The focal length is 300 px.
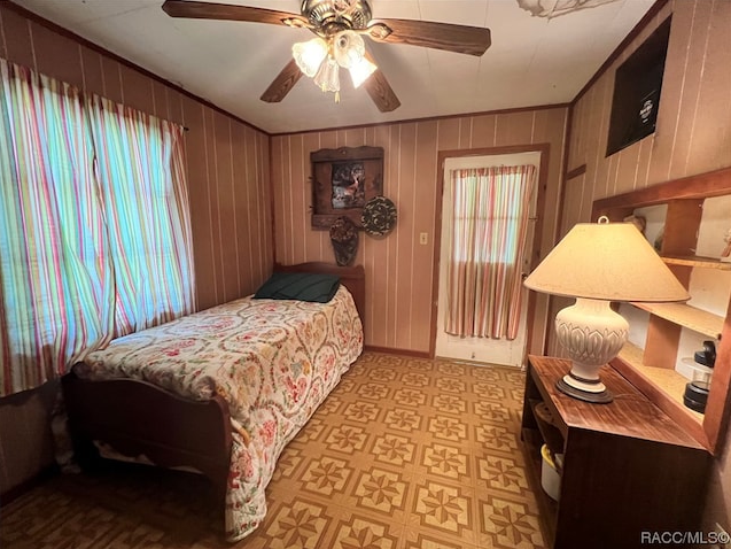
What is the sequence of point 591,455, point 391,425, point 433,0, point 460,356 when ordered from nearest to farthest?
point 591,455 < point 433,0 < point 391,425 < point 460,356

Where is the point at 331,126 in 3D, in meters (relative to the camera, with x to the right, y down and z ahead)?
(-0.34, -1.46, 2.94)

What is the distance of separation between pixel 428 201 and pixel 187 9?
2161 millimetres

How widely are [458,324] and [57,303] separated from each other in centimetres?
282

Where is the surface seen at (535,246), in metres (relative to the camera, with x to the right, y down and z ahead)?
(1.49, -0.25, 2.61)

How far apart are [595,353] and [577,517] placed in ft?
1.96

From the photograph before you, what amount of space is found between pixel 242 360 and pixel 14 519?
1208 mm

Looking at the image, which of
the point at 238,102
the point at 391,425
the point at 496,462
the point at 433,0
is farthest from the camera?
the point at 238,102

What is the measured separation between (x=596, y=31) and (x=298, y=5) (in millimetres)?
1472

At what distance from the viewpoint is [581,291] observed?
1.11 metres

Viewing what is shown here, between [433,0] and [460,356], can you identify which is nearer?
[433,0]

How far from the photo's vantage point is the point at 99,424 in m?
1.45

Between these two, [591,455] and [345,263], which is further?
[345,263]

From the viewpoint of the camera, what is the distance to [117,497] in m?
1.45

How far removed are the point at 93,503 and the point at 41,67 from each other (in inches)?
84.0

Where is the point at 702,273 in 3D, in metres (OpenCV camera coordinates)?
(1.36, 0.00, 1.20)

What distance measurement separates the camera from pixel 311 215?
3.16 metres

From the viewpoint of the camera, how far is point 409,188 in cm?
286

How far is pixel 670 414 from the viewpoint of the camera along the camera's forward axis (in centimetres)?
111

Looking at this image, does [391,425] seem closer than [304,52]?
No

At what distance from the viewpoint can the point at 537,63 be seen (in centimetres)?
180

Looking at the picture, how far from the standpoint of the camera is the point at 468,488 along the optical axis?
4.93 ft

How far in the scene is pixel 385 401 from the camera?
2.26 meters
